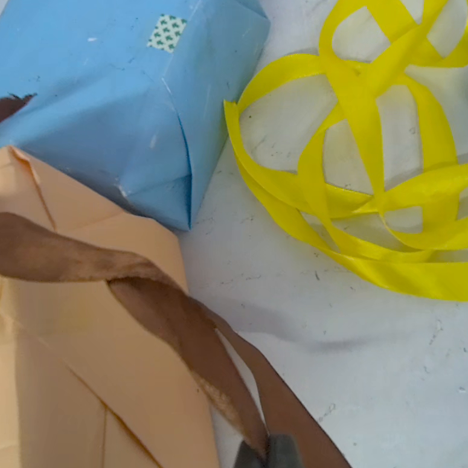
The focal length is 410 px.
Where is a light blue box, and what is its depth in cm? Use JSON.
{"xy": [119, 121], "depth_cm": 19.6}
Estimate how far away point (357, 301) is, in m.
0.22
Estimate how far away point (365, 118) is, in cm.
22.1
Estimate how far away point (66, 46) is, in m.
0.22
